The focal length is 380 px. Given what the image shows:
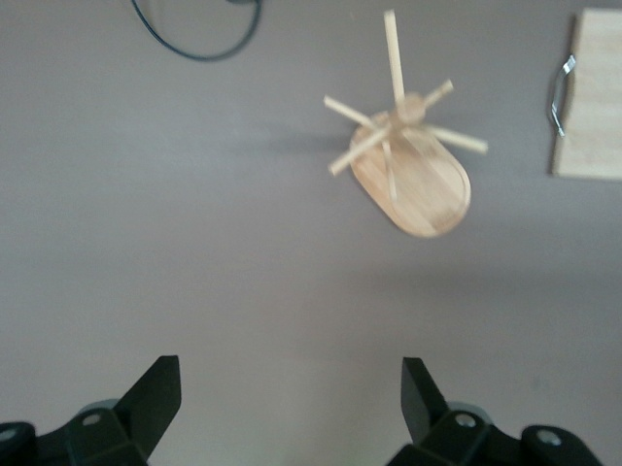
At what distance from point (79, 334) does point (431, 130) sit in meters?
0.688

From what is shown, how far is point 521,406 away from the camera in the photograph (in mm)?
660

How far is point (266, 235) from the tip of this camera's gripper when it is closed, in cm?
48.2

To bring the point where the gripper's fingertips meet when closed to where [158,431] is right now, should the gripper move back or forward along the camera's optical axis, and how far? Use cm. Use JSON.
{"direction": "back", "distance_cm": 3.4}

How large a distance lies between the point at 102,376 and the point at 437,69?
2.591 feet

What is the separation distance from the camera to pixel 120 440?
0.094 meters

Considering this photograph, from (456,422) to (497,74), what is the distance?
0.617 metres

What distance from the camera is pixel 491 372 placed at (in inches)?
25.73

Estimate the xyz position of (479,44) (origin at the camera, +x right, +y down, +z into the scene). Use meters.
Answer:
(0.255, -0.298, 0.576)

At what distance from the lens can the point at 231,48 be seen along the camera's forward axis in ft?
1.953

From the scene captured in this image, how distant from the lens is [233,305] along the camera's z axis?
2.159 ft

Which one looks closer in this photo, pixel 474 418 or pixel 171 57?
pixel 474 418

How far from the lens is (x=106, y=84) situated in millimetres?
613

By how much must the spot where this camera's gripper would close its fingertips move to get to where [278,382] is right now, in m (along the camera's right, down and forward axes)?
(-0.054, 0.199, 0.511)

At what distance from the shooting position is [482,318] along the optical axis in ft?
2.100

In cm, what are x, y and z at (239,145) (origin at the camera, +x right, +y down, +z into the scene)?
(-12.2, -15.1, 61.8)

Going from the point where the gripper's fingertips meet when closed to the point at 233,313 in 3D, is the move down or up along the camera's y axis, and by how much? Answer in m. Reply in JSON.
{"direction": "down", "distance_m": 0.071}

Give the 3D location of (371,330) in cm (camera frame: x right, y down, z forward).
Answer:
(10.0, 16.2, 65.3)

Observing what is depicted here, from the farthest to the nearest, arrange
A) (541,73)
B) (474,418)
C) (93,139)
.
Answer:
(93,139) > (541,73) > (474,418)

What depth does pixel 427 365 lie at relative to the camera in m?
0.657

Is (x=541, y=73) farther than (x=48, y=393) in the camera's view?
No

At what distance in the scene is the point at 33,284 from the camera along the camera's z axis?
0.671 m

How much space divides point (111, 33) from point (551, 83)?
2.299 feet

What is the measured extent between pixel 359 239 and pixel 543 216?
0.993 feet

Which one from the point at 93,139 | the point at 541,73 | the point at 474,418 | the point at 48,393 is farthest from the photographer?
the point at 48,393

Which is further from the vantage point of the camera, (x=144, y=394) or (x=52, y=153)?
(x=52, y=153)

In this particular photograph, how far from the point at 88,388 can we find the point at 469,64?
870mm
